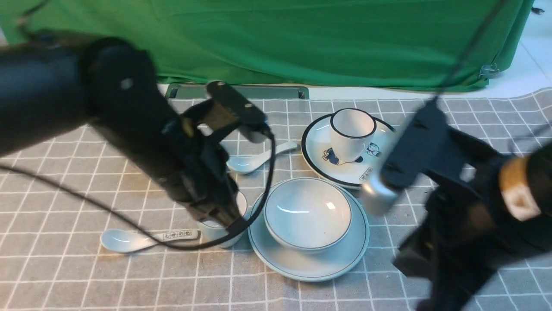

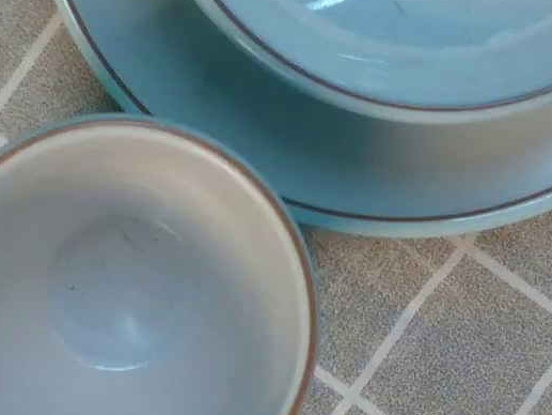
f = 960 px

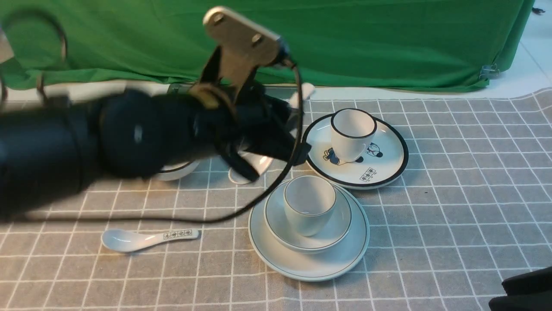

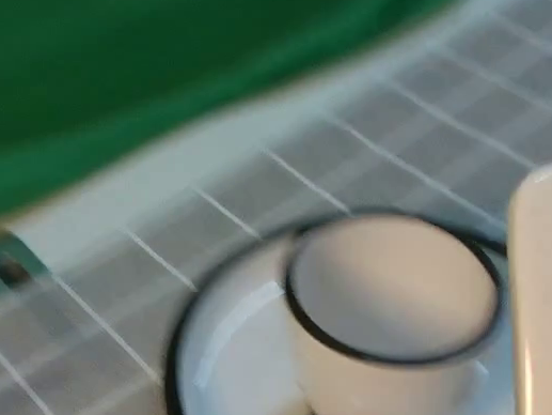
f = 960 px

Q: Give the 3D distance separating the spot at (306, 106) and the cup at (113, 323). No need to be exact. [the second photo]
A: 73 mm
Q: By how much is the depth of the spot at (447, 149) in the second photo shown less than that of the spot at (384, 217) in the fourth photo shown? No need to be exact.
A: 115 mm
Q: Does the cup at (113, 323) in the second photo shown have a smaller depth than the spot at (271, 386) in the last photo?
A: Yep
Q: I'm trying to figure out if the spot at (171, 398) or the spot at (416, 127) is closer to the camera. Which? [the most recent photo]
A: The spot at (171, 398)
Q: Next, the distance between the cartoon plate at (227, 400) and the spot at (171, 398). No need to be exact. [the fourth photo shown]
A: 26 mm
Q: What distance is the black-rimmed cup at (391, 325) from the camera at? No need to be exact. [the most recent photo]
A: 348 mm
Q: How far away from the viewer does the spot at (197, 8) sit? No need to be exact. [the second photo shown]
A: 243 mm
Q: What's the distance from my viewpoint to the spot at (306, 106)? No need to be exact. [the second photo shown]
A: 246 mm
